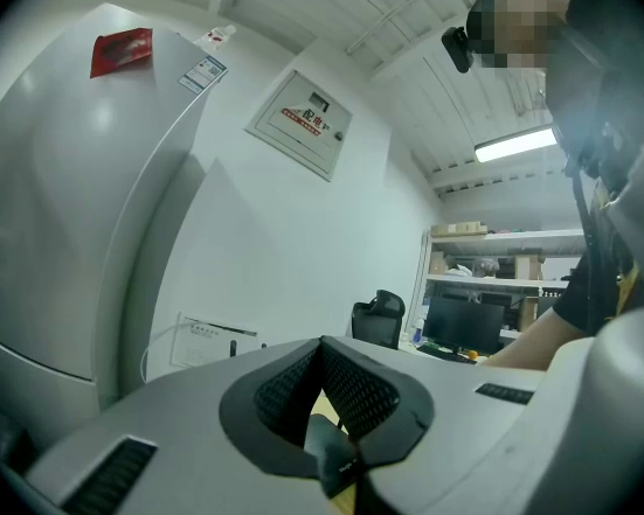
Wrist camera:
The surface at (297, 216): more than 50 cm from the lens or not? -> Yes
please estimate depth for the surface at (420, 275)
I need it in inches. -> 69.3 in
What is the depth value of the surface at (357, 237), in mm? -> 968 mm
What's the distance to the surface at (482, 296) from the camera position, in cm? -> 169.8 cm
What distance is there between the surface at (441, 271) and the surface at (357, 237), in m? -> 1.263 m
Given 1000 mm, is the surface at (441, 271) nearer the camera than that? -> No
